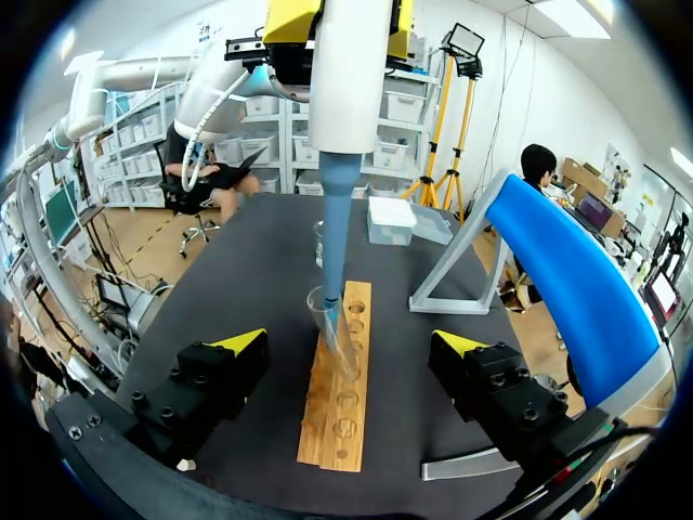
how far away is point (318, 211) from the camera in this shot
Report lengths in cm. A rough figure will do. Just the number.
65
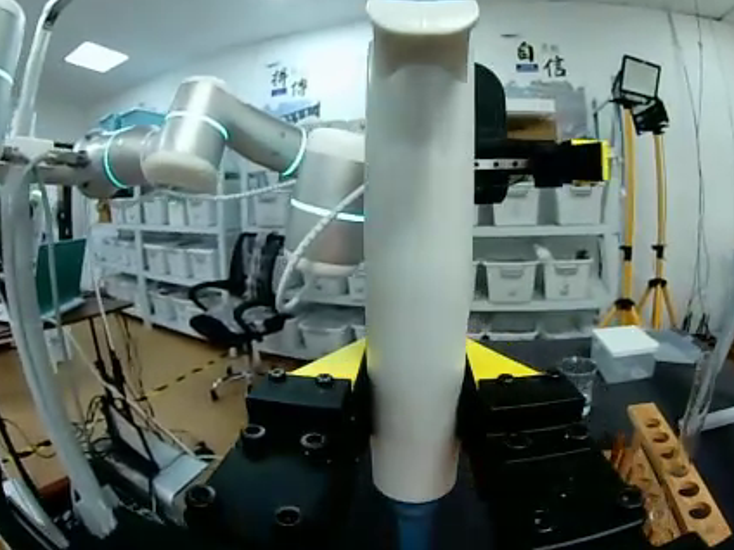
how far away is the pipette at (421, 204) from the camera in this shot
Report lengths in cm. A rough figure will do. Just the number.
7
